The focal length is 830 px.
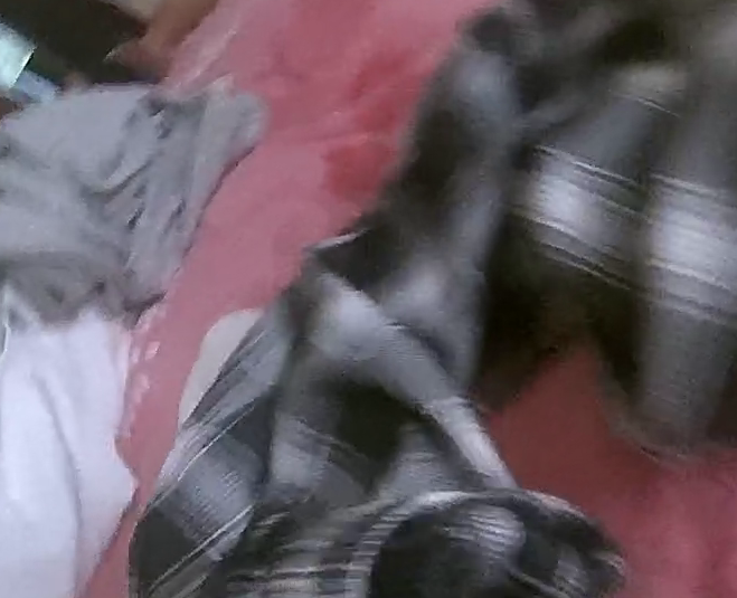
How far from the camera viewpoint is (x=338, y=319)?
0.926 feet

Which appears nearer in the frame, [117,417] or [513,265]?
[513,265]

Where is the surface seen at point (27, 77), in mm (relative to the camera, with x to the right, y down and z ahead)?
(-1062, -734, 2434)

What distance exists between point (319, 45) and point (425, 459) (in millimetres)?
438

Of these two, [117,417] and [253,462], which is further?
[117,417]

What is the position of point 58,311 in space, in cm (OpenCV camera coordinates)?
(-20.8, 0.3, 53.7)

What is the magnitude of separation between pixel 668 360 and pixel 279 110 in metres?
0.47

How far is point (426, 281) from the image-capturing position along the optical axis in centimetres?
26.1

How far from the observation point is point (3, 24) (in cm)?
221.2

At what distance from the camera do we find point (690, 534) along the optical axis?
0.19 meters

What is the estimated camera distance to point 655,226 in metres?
0.20

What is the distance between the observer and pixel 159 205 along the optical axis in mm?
613

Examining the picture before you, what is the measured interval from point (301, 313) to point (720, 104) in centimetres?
16.3

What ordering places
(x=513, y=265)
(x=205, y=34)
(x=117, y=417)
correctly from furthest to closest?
(x=205, y=34), (x=117, y=417), (x=513, y=265)

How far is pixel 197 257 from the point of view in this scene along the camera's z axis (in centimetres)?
58.5

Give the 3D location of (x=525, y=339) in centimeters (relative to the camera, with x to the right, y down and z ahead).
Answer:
(4.9, 1.2, 25.7)

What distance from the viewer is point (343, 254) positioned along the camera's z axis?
11.57 inches

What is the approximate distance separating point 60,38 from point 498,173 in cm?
230.4

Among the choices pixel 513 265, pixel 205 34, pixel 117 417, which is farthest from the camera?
pixel 205 34

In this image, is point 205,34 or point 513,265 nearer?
point 513,265

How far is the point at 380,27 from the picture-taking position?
20.67 inches

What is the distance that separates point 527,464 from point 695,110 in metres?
0.11

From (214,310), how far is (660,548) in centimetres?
36.2
